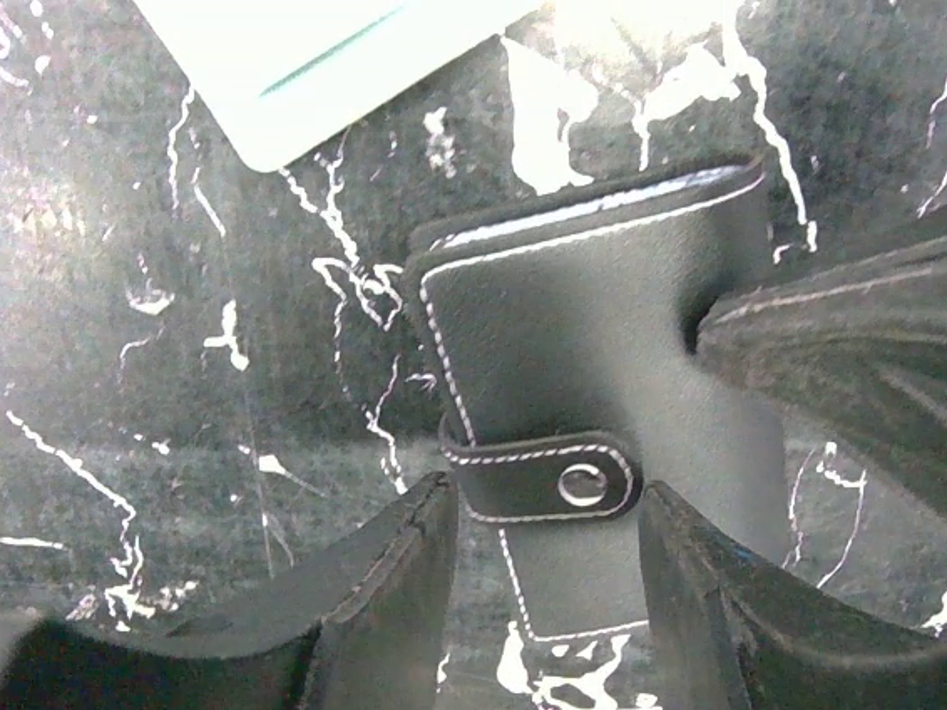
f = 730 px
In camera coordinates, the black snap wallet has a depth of 5.4 inches.
